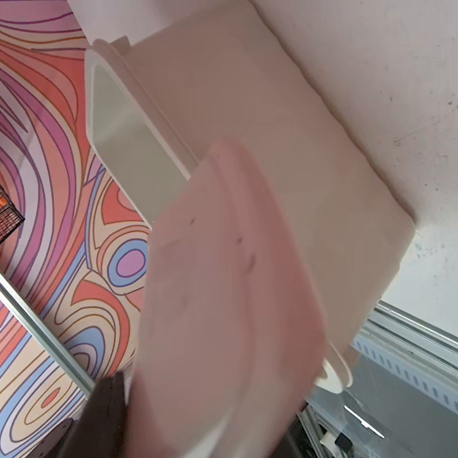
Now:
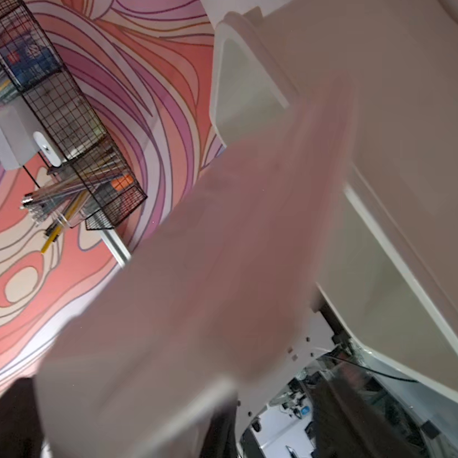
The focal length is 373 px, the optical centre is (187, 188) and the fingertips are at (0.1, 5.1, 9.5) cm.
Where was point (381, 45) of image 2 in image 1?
[236, 79]
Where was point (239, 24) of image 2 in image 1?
[106, 52]
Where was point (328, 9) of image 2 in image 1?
[190, 44]
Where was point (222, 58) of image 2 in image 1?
[94, 82]
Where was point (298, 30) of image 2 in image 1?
[163, 62]
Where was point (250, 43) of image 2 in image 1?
[118, 71]
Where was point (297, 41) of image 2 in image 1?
[163, 73]
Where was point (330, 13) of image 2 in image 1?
[192, 48]
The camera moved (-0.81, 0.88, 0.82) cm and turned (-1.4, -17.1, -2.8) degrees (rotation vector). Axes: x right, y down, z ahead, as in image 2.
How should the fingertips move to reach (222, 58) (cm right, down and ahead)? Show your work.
In image 1: (94, 82)
Lens distortion: small, but non-square pixels can throw off triangulation
Depth by eye ≈ 29.6 cm
Right of the camera ≈ 2.9 cm
Down from the camera ≈ -9.6 cm
Offset = (right, down, depth) − fingertips = (2.9, -9.6, 29.6) − (0.1, 5.1, 9.5) = (2.8, -14.7, 20.1) cm
Is that point where the fingertips would close? no
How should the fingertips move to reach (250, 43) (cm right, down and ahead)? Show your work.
In image 1: (118, 71)
Lens distortion: small
With the camera's turn undone = (118, 71) rotated by (1.4, 17.1, 2.8) degrees = (236, 61)
Shift in y = 61 − 43 = 18 px
Pixels from centre = 61 − 188 = -127 px
Depth = (focal length × move down − pixels from centre × move ahead) / shift = (373 × 0.88 − (-127) × 0.82) / 18 = (328.24 − (-104.14)) / 18 = 432.38 / 18 = 24.0 cm
Right of the camera ≈ 4.1 cm
Down from the camera ≈ -8.7 cm
Offset = (right, down, depth) − fingertips = (4.1, -8.7, 24.0) − (0.1, 5.1, 9.5) = (4.0, -13.8, 14.5) cm
Is that point where the fingertips would close? no
